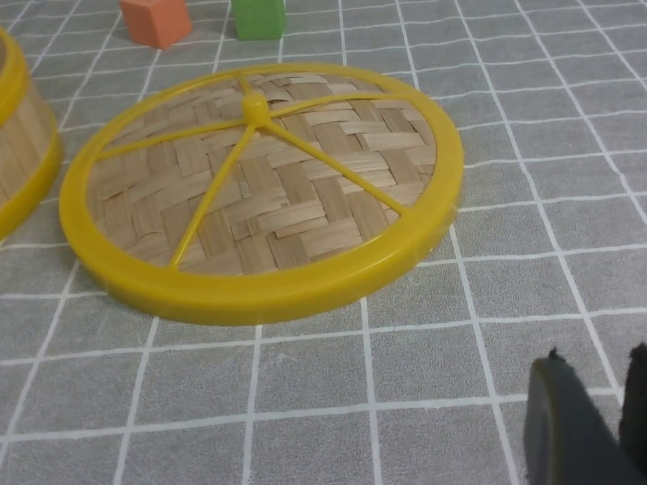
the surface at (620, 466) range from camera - 7.7 cm
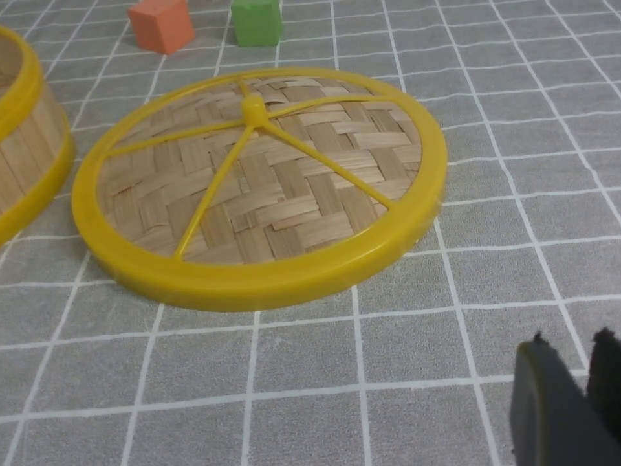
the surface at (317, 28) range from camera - 52.3 cm
